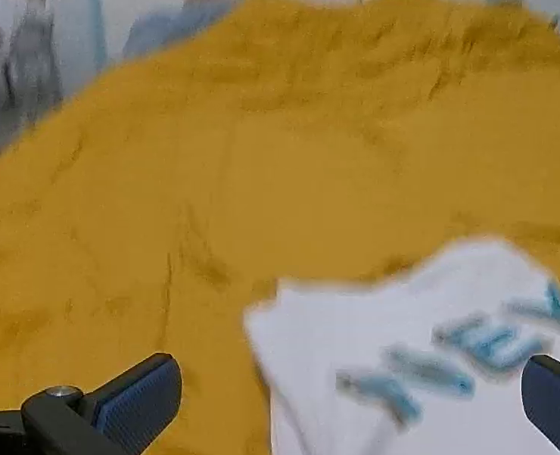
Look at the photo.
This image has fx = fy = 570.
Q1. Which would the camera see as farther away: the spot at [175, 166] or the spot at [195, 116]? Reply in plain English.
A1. Of the spot at [175, 166] and the spot at [195, 116], the one farther from the camera is the spot at [195, 116].

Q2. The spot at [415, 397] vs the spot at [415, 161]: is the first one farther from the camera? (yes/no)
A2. no

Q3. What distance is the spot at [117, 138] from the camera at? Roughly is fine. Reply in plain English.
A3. The picture puts the spot at [117, 138] at a depth of 1.13 m.

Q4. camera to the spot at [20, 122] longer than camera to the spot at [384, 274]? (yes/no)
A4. yes

